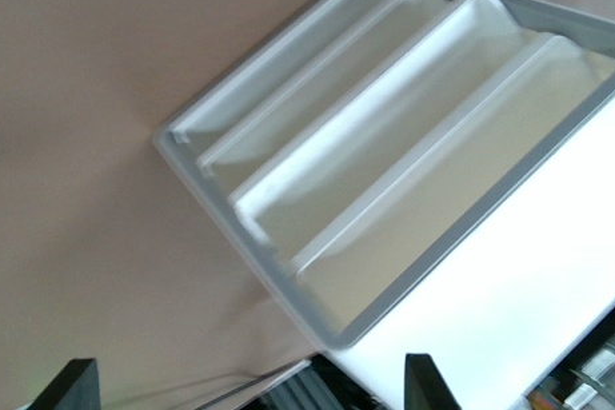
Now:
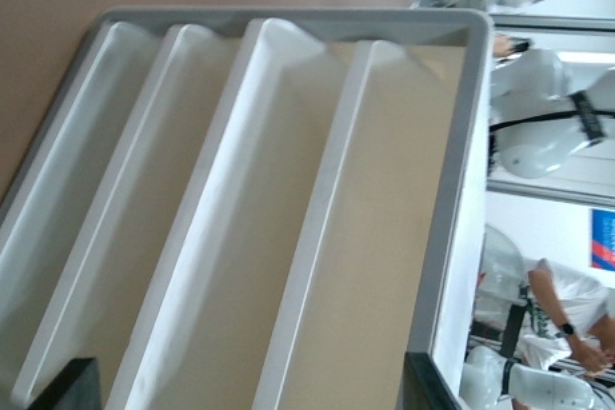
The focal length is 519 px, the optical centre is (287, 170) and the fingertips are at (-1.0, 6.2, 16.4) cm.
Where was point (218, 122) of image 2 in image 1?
[403, 48]
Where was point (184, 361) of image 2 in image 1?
[304, 197]
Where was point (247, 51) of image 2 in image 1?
[450, 8]
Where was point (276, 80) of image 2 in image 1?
[468, 43]
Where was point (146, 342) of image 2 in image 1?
[279, 162]
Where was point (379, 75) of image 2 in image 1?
[552, 65]
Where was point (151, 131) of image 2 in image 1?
[355, 40]
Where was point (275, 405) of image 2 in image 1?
[331, 240]
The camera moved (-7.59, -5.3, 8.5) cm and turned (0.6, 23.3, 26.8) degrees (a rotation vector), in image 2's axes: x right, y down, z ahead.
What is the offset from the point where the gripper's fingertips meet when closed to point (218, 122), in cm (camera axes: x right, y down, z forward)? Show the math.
Match in image 1: (403, 48)
Lens distortion: small
Without the rotation = (403, 48) rotated by (-0.6, -23.3, -26.8) degrees = (129, 62)
Disparity in x = 129 - 218 = -89 px
Pixels from centre = 129 - 287 = -158 px
Depth = (focal length × move right - pixels from centre × move ahead) / disparity = (519 × (-7.59) - (-158) × 8.5) / (-89) = (-3939.21 - (-1343)) / (-89) = -2596.21 / (-89) = 29.2 cm
Right of the camera = (x - centre x) × depth / focal length = (218 - 287) × 29.2 / 519 = -3.9 cm
Down from the camera = (y - centre y) × depth / focal length = (122 - 170) × 29.2 / 519 = -2.7 cm
From the fingertips = (right, down, depth) - fingertips = (-3.9, -2.7, 29.2) - (-1.0, 6.2, 16.4) = (-2.9, -8.9, 12.8) cm
Is that point where the fingertips would close? no
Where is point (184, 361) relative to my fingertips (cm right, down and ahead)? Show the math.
Match in image 1: (304, 197)
Lens distortion: small
Without the rotation = (304, 197) rotated by (-0.6, -23.3, -26.8) degrees = (105, 244)
Disparity in y = 244 - 361 = -117 px
Pixels from centre = 244 - 170 = 74 px
Depth = (focal length × move down - pixels from centre × move ahead) / disparity = (519 × (-5.3) - 74 × 8.5) / (-117) = (-2750.7 - 629) / (-117) = -3379.7 / (-117) = 28.9 cm
Right of the camera = (x - centre x) × depth / focal length = (184 - 287) × 28.9 / 519 = -5.7 cm
Down from the camera = (y - centre y) × depth / focal length = (361 - 170) × 28.9 / 519 = 10.6 cm
From the fingertips = (right, down, depth) - fingertips = (-5.7, 10.6, 28.9) - (-1.0, 6.2, 16.4) = (-4.7, 4.4, 12.5) cm
Is that point where the fingertips would close? no
